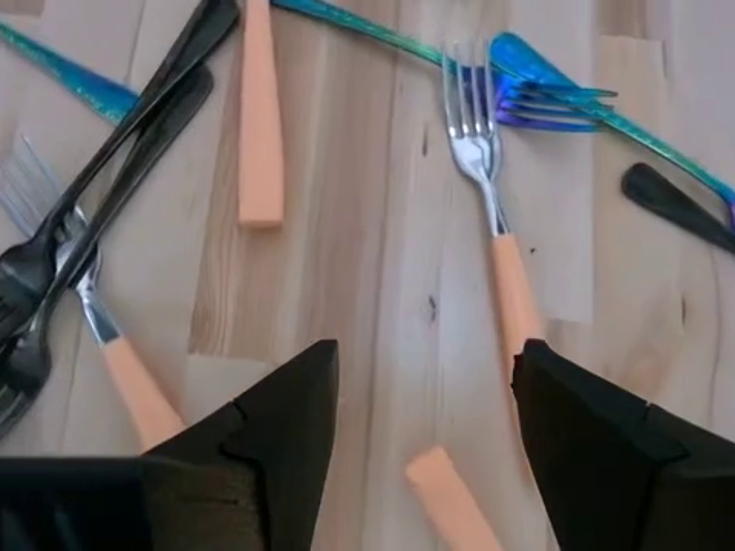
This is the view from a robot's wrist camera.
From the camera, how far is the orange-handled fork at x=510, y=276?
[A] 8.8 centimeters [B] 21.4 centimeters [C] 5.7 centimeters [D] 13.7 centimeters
B
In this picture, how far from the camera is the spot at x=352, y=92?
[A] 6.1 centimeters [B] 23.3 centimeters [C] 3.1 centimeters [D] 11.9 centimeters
B
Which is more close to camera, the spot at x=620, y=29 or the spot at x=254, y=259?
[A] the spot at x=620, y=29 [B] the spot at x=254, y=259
B
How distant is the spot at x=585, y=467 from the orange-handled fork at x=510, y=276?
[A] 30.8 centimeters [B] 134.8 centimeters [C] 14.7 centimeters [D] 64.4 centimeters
C
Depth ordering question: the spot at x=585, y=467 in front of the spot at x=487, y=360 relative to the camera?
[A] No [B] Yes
B
